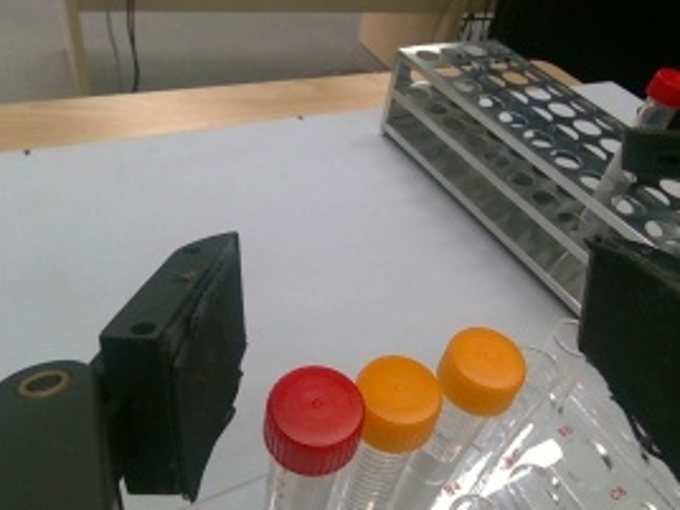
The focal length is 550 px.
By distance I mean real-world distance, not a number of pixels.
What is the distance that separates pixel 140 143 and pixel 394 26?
1950 millimetres

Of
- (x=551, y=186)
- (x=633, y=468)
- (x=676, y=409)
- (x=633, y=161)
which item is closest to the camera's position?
(x=676, y=409)

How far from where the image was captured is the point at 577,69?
140.4cm

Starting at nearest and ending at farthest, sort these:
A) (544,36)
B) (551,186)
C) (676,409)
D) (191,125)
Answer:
1. (676,409)
2. (551,186)
3. (191,125)
4. (544,36)

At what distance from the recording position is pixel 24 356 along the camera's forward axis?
10.08 inches

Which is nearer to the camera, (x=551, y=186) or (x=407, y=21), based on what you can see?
(x=551, y=186)

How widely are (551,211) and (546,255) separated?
0.028 m

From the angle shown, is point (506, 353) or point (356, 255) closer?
point (506, 353)

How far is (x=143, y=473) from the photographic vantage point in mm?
73

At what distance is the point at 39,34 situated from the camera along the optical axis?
80.58 inches

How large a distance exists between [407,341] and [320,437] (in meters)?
0.194

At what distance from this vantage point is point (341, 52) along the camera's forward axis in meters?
2.379

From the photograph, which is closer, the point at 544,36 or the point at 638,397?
the point at 638,397

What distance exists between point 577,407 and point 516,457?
51 mm

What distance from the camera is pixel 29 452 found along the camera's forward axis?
5.4 centimetres

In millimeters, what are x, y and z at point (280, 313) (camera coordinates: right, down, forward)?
(-32, 32, 299)

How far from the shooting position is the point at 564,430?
0.882ft

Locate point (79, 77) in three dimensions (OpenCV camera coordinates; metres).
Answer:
(-0.721, -0.494, 1.557)

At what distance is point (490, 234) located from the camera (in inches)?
14.86

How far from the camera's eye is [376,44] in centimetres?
234.1

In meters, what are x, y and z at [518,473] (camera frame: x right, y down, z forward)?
(0.082, 0.100, 0.248)

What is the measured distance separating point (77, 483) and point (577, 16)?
1591 mm
